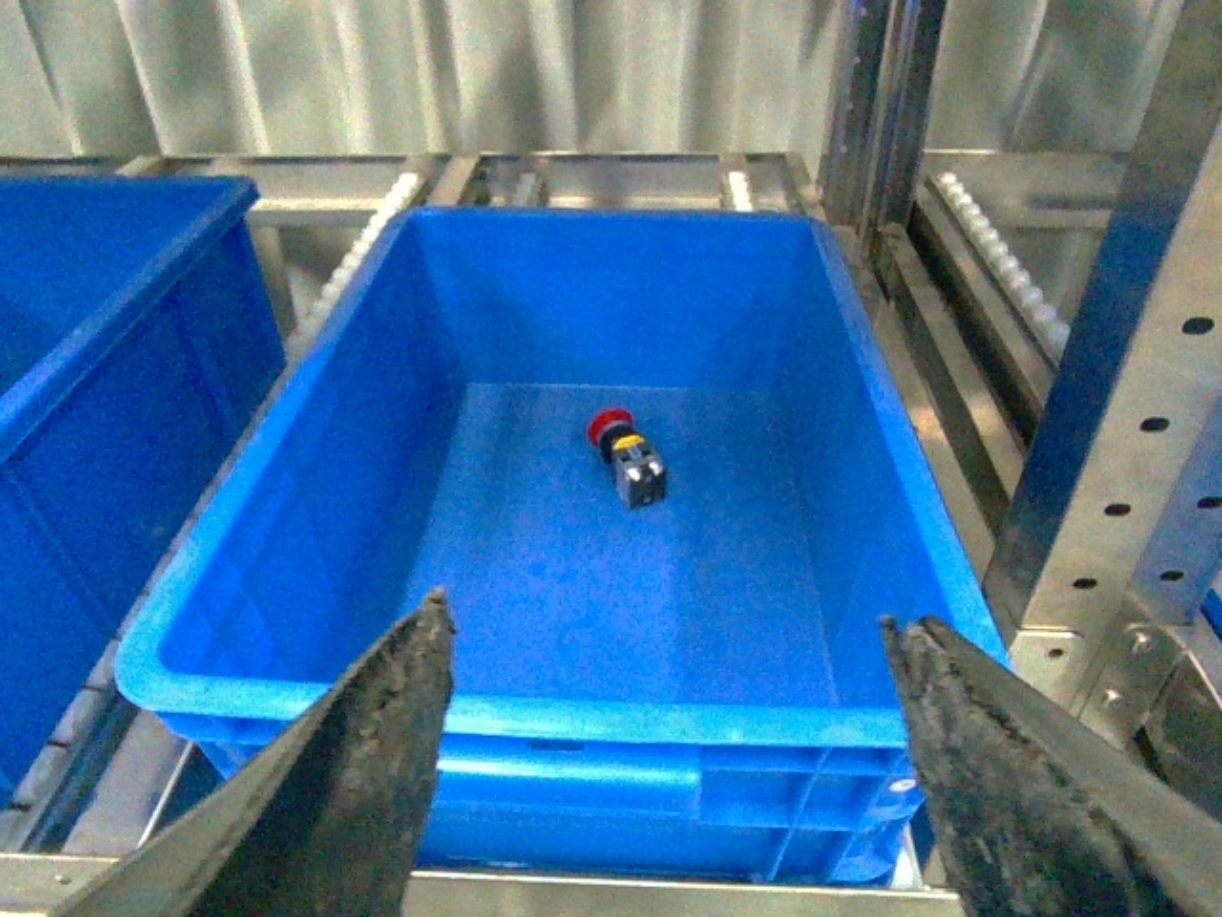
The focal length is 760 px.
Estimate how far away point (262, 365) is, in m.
0.680
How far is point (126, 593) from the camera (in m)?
0.489
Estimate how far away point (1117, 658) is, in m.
0.428
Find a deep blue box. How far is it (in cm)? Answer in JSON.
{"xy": [732, 759], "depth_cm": 26.6}
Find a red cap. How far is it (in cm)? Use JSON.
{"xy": [617, 415], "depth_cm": 62.7}
